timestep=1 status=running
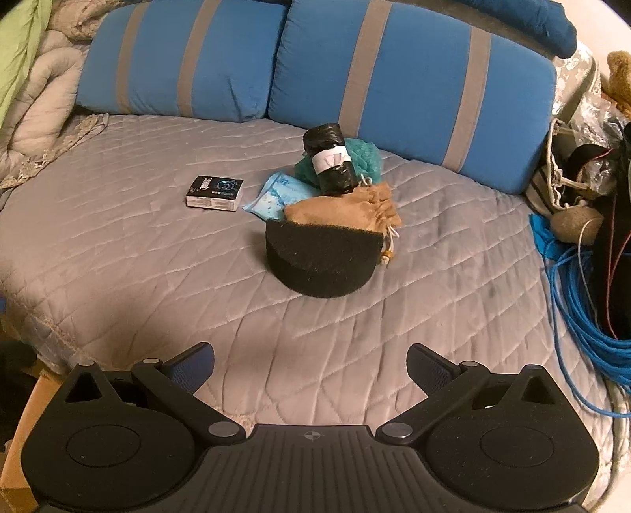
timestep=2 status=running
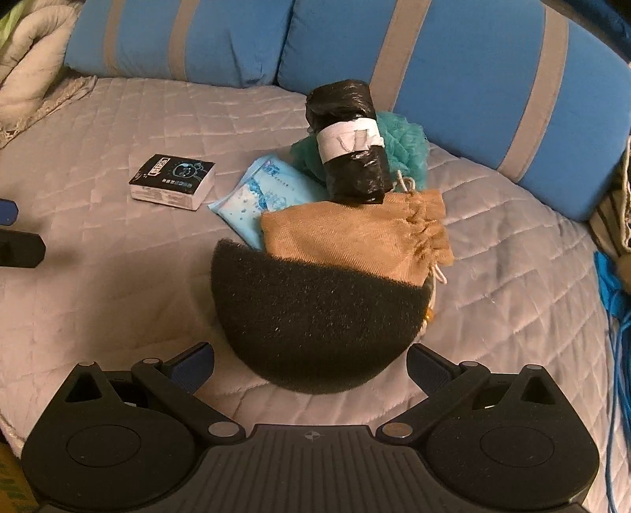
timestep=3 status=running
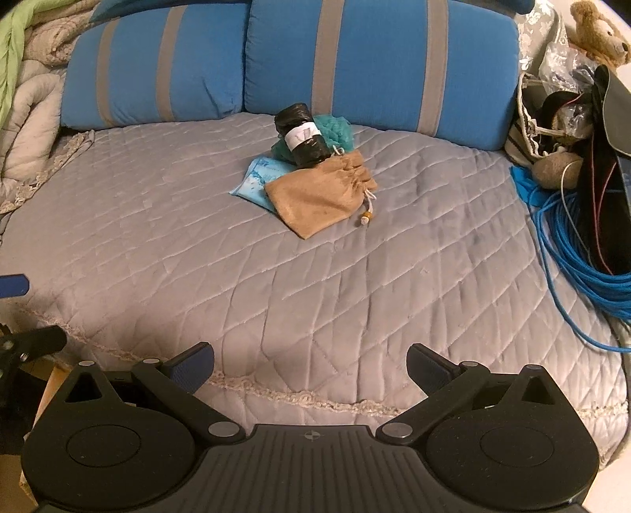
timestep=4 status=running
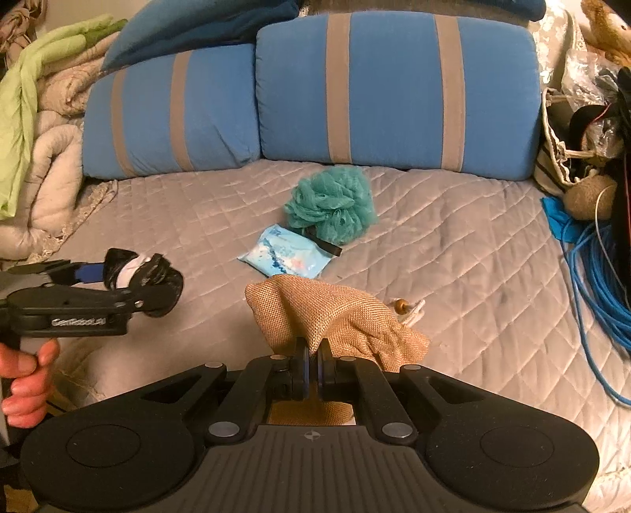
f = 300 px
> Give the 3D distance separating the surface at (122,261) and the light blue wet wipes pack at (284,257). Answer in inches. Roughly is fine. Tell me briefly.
8 inches or so.
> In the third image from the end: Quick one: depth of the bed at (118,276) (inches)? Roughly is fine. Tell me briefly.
7 inches.
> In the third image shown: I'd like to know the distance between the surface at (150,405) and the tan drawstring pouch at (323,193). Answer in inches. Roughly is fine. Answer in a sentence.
That's roughly 12 inches.
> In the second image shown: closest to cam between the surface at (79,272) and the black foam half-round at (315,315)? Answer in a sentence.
The black foam half-round at (315,315) is closest.
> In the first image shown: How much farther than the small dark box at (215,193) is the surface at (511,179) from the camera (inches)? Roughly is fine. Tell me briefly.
4 inches, approximately.
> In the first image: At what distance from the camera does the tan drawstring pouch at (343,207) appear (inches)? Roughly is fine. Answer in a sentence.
It's 13 inches away.
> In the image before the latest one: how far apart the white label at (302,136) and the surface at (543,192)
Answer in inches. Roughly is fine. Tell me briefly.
Just about 17 inches.
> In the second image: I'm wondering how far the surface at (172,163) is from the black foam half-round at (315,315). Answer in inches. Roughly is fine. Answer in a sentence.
I get 8 inches.
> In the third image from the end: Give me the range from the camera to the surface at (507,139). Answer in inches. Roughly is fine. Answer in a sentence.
It's roughly 12 inches from the lens.
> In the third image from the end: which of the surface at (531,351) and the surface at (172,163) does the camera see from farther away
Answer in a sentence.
The surface at (172,163), it's more distant.
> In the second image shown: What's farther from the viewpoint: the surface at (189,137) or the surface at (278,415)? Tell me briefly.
The surface at (189,137).
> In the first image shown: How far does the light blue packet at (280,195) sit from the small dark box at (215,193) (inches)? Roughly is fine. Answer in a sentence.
It comes to 3 inches.
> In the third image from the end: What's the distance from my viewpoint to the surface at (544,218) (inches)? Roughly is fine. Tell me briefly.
12 inches, roughly.
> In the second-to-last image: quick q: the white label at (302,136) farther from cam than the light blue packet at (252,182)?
No.
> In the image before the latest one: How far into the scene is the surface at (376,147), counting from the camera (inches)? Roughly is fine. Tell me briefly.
18 inches from the camera.
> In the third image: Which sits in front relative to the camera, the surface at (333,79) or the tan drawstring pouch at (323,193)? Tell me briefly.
Closer: the tan drawstring pouch at (323,193)
